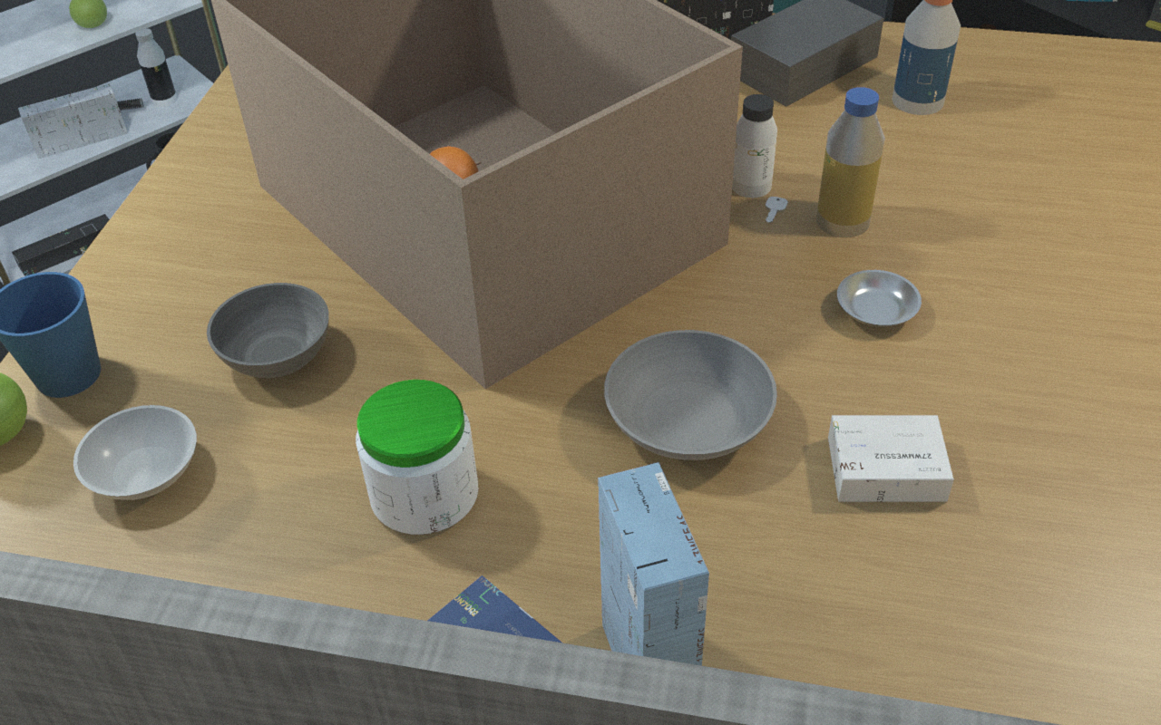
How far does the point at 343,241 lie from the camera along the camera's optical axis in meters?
1.173

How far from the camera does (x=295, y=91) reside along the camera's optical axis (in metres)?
1.085

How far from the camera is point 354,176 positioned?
1.071 metres

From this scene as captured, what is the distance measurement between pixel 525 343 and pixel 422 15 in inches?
17.31

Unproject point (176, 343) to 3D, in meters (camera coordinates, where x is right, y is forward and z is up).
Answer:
(-0.374, 1.123, 0.018)

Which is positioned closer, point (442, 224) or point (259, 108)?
point (442, 224)

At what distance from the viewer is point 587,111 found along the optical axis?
1271 millimetres

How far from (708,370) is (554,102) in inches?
16.02

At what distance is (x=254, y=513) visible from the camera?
0.979 metres

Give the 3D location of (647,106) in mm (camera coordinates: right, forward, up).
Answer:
(55, 1006, 212)

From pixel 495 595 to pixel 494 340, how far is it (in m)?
0.274

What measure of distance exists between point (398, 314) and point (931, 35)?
25.07 inches

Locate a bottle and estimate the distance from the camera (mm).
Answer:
(755, 148), 1210 mm

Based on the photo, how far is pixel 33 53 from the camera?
2.186 m

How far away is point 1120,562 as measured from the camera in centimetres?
92.2

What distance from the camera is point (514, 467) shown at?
100.5 centimetres

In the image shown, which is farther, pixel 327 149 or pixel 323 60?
pixel 323 60

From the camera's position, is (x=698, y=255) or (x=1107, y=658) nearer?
(x=1107, y=658)
